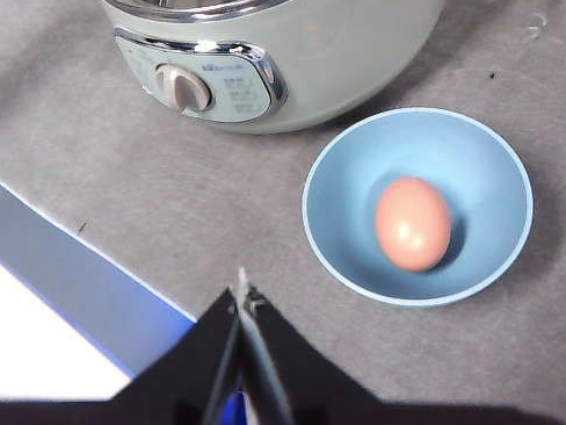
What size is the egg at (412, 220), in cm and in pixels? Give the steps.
Physical size ≈ 5.6 cm
Edges: (412, 177), (412, 271)
Size in the image = 271 - 177 = 94 px
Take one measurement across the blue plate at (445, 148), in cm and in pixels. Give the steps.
Physical size ≈ 12.0 cm
Edges: (303, 207), (532, 207)
Size in the image = 532 - 303 = 229 px
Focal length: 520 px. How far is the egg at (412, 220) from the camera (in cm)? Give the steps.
Depth = focal length · physical size / size in the image = 520 · 5.6 / 94 = 31.0 cm
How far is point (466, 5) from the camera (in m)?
0.402
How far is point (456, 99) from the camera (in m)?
0.371
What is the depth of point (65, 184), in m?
0.446
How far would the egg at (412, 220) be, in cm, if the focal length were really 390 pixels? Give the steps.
Depth = focal length · physical size / size in the image = 390 · 5.6 / 94 = 23.2 cm
